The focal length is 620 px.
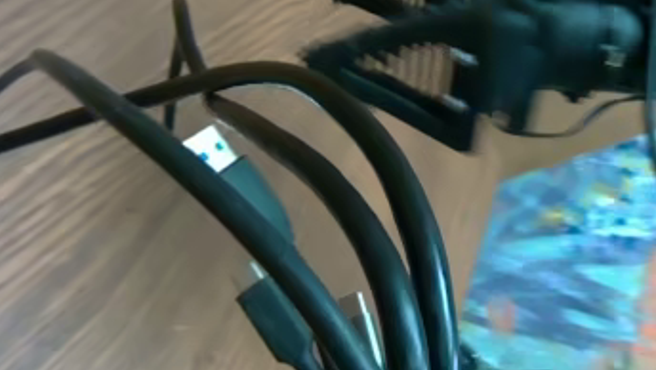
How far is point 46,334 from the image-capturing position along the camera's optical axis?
383 mm

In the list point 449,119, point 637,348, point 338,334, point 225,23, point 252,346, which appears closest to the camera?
point 338,334

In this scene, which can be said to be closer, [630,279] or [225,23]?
[225,23]

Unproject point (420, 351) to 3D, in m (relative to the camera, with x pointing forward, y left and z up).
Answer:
(0.071, -0.011, -0.019)

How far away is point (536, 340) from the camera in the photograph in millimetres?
1228

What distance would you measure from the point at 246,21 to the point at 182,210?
0.208 m

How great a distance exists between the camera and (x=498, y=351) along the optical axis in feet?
4.228

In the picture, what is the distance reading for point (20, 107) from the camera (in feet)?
1.353

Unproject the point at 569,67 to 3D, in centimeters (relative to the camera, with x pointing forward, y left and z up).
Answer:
(28.5, -11.6, 5.7)

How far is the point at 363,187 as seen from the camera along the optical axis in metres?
0.567

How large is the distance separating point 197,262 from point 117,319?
0.248 ft

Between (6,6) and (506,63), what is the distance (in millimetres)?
331

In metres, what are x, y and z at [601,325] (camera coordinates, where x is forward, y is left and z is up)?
(1.140, -0.536, -0.275)

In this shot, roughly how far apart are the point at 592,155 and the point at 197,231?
70.8cm

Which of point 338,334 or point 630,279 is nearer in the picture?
point 338,334

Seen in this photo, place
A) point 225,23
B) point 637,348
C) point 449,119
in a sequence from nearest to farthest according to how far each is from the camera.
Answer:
point 449,119 → point 225,23 → point 637,348

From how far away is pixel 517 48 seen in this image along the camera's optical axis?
241 mm

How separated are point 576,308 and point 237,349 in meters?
0.868

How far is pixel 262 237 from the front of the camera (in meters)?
0.078

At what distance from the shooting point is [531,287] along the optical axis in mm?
1154

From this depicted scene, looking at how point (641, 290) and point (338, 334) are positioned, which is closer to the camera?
point (338, 334)

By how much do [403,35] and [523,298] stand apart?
1.033m

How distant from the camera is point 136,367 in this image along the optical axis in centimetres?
41.6
